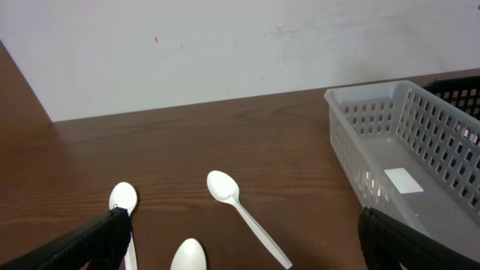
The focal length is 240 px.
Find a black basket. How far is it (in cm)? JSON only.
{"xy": [457, 90], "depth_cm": 34.6}
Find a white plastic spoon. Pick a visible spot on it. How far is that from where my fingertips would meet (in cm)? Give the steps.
Where the fingertips would meet: pixel (239, 221), depth ≈ 9.5 cm
White plastic spoon: pixel (189, 258), depth ≈ 25.4 cm
Ahead = object depth - fingertip depth = 25.4 - 9.5 = 15.9 cm
Right of the fingertips ≈ -5.4 cm
Down from the fingertips ≈ 9.5 cm
Straight-line distance = sqrt(ahead^2 + right^2 + down^2) = sqrt(15.9^2 + (-5.4)^2 + 9.5^2) = 19.3 cm
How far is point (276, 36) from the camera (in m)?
0.518
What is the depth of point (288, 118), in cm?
48.7
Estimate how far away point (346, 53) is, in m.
0.537
